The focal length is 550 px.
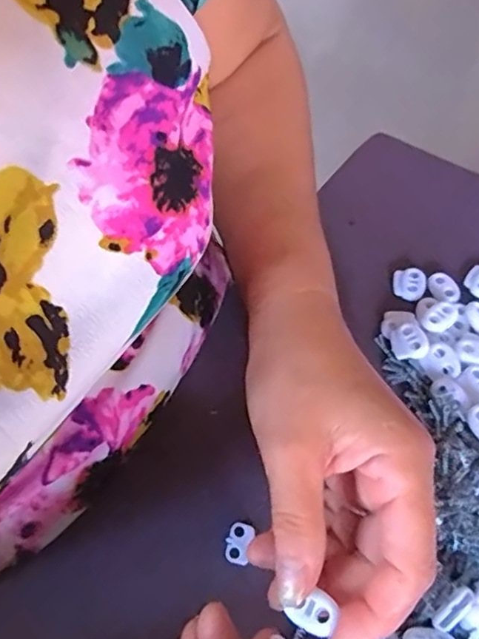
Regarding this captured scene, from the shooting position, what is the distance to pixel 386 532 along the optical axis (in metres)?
0.20

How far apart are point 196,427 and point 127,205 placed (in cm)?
15.4

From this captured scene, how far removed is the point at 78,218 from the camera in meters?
0.18

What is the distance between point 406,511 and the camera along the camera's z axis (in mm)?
200

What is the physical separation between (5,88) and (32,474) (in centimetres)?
15.7

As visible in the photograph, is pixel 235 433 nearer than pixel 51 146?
No

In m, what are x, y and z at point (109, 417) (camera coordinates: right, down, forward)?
(-0.060, 0.045, 0.252)

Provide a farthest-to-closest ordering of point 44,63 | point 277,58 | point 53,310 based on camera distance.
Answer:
point 277,58 > point 53,310 > point 44,63

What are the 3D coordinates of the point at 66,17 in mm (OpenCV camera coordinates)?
(-54, -94, 169)

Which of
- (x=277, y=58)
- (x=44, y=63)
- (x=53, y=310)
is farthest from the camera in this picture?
(x=277, y=58)

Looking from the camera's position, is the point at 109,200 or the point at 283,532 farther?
the point at 283,532

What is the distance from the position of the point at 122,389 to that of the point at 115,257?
8.3cm

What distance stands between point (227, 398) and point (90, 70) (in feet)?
0.62

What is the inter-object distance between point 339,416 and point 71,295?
109 mm

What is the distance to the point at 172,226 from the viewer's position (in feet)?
0.67

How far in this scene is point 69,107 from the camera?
0.18 meters

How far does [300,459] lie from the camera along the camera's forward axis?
0.21m

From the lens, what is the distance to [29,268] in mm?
186

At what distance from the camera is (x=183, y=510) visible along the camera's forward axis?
286 mm

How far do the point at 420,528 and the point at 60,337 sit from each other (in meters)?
0.14

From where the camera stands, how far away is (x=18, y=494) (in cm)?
23.7

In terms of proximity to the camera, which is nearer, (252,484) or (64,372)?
(64,372)

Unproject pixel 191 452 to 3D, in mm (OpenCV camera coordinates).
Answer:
(-26, 73, 300)
